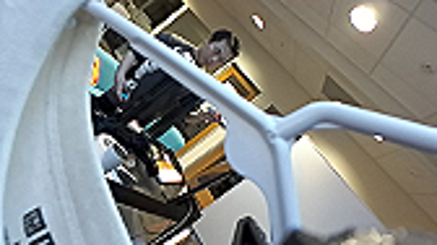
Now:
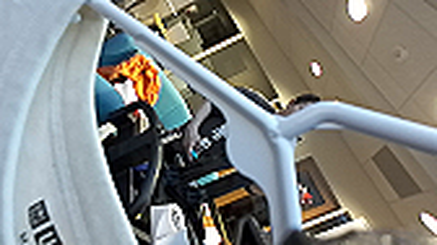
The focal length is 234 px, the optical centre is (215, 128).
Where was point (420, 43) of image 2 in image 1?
out of view
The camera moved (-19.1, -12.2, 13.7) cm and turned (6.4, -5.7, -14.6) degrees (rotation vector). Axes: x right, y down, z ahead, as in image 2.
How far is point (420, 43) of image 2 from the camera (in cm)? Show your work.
In image 1: out of view, so can't triangulate
Estimated depth: about 189.4 cm
